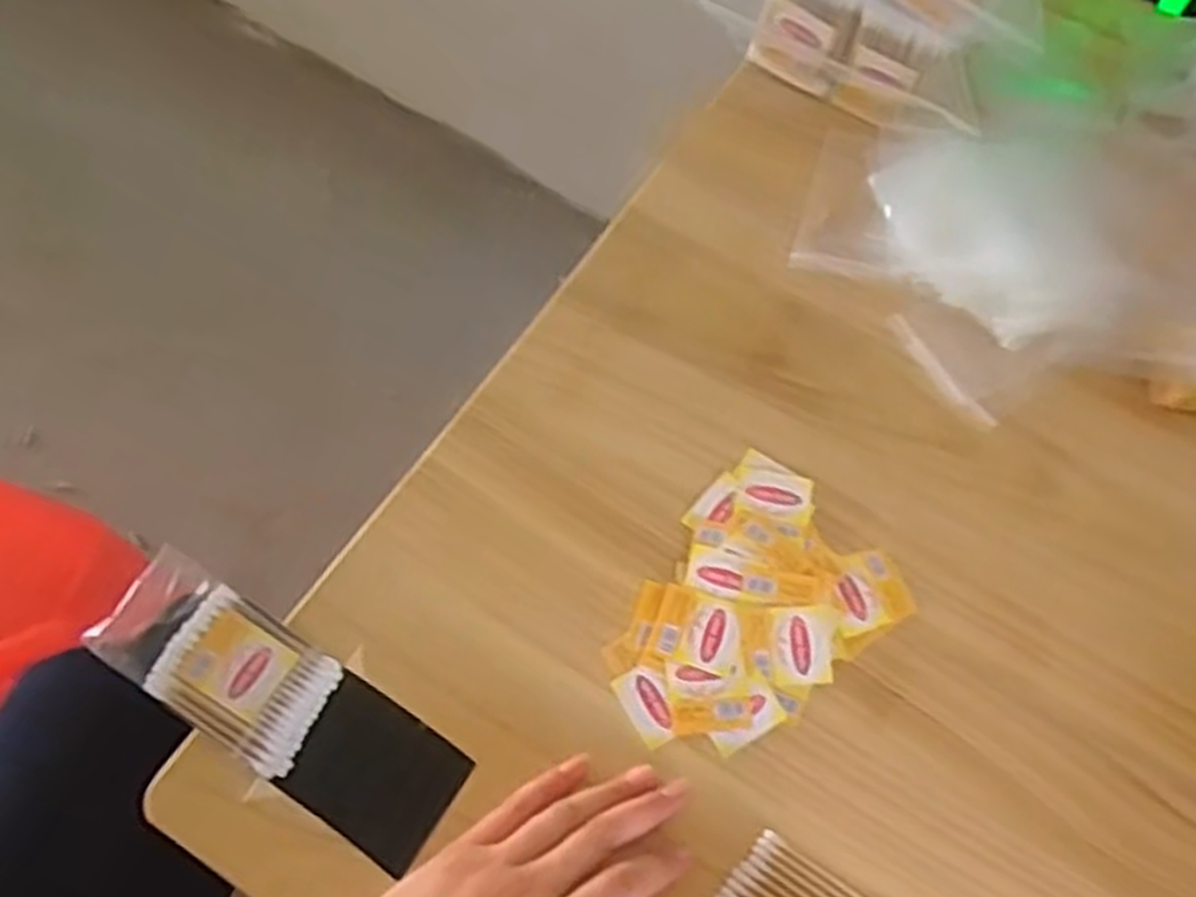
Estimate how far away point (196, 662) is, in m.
0.483
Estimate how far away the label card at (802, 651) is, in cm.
51.7
